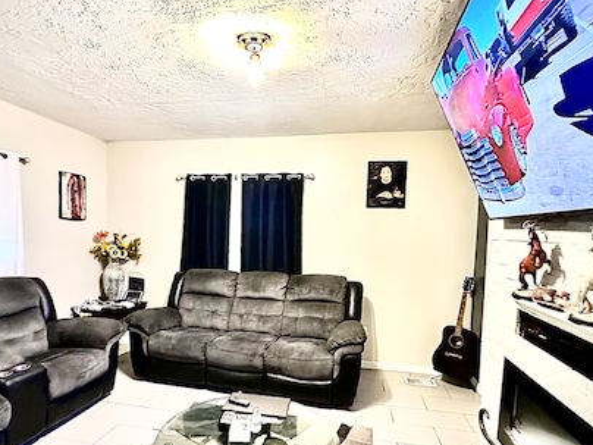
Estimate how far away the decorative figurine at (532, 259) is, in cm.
204.5
